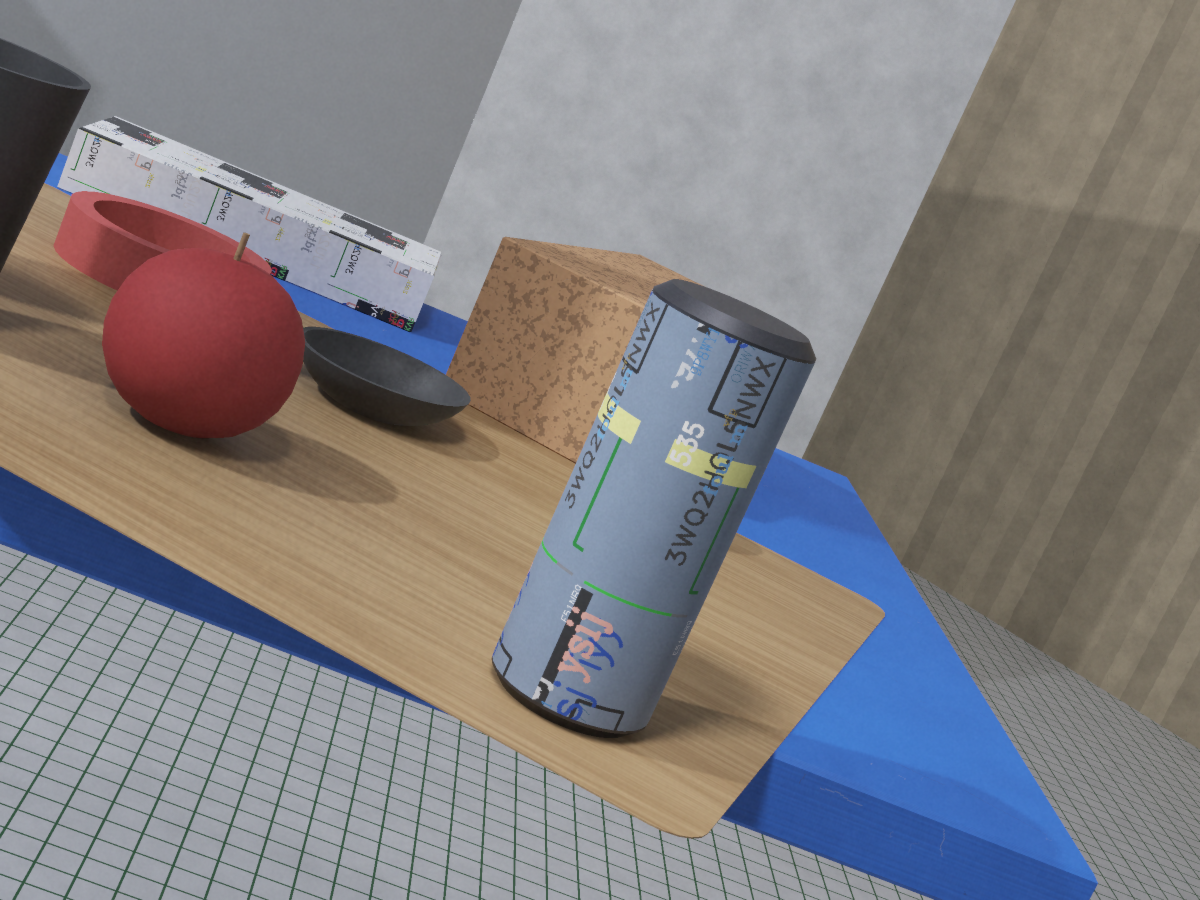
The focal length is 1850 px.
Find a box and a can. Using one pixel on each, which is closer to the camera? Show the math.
Box: pixel (264, 211), depth ≈ 97.7 cm
Can: pixel (651, 509), depth ≈ 53.6 cm
Comparison: 53.6 < 97.7
Closer: can
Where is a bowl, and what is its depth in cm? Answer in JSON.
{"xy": [384, 373], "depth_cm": 84.0}
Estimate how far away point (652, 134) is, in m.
2.624
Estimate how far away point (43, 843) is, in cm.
178.3
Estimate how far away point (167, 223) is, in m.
0.899
